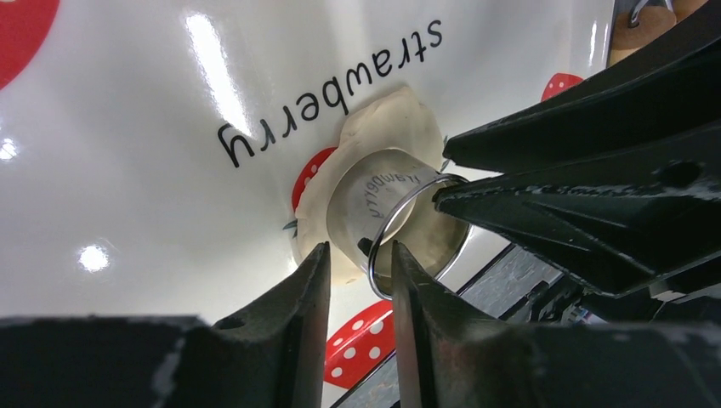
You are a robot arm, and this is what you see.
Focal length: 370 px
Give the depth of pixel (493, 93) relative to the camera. Its depth is about 201 millimetres.
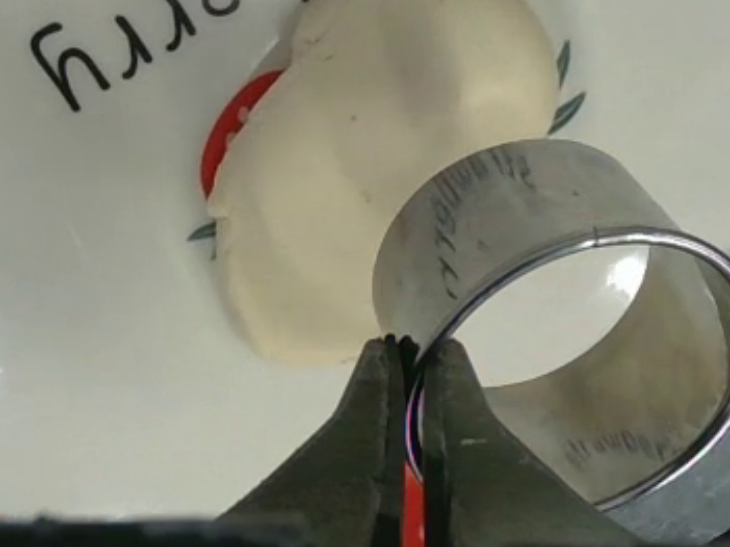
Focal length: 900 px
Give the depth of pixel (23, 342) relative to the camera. Its depth is about 189 millimetres.
